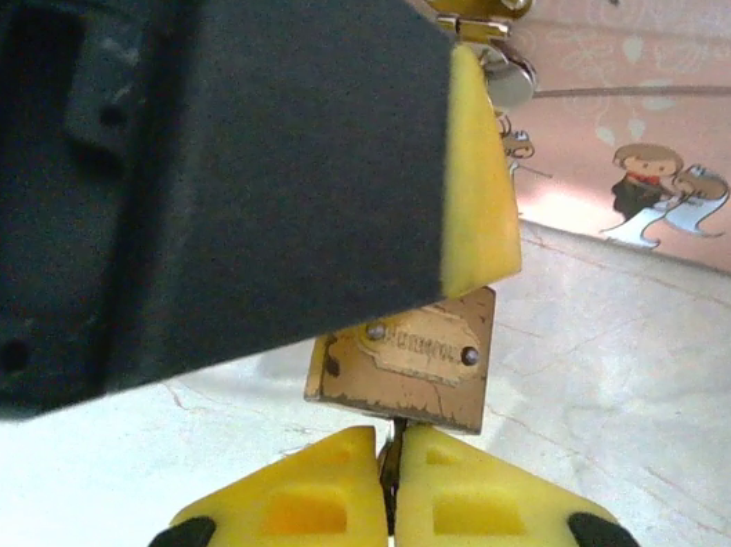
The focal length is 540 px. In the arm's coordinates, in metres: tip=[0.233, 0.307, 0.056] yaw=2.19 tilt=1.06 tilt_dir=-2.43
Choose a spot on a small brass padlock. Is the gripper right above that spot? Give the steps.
Small brass padlock: pixel (409, 362)
Where the gripper would land: (390, 458)
Offset right in the picture: about 0.005 m
Offset up in the picture: about 0.011 m
Picture right, in the arm's axes = (cos(yaw), sin(yaw)) = (cos(2.19), sin(2.19)) = (-0.580, 0.814)
Picture up, in the arm's axes = (-sin(yaw), cos(yaw)) = (-0.814, -0.580)
Move = offset right * picture right + offset up * picture up = 0.005 * (-0.580, 0.814) + 0.011 * (-0.814, -0.580) = (-0.012, -0.002) m
New position = tip + move = (0.233, 0.307) + (-0.012, -0.002) = (0.221, 0.305) m
Length of the move = sqrt((-0.012)^2 + (-0.002)^2) = 0.012 m
Lined up (within 0.02 m)? 0.012 < 0.02, so yes
